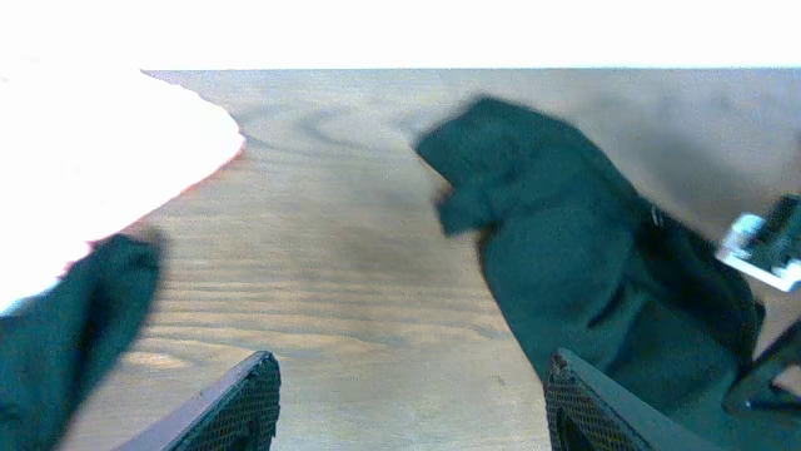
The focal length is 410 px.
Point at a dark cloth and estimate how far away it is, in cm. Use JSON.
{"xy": [68, 336], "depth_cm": 27.7}
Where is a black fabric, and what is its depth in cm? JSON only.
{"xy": [613, 288], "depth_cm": 37.0}
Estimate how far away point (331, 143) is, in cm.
44.9
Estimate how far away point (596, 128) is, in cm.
49.3
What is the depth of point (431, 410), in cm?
33.0
